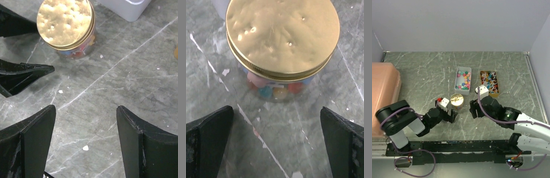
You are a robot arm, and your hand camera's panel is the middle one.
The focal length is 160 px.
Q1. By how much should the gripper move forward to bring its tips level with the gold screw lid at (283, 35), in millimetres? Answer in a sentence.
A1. Along the tool axis, the gold screw lid at (283, 35) sits beyond the tool tip by 18 millimetres.

